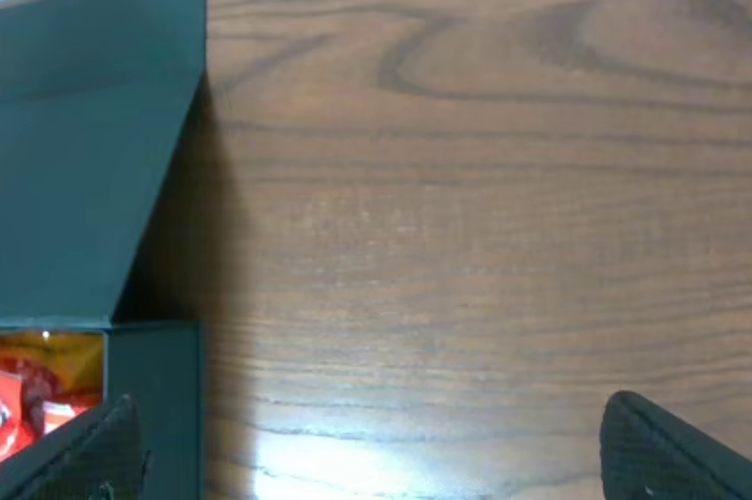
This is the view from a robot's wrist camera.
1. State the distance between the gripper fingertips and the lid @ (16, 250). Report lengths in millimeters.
319 millimeters
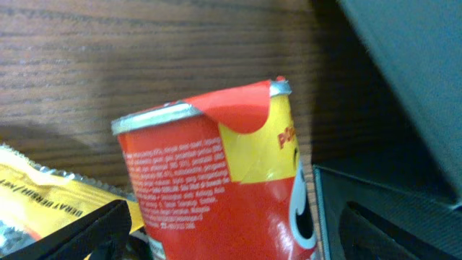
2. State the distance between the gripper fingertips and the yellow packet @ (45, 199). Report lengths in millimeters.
75 millimeters
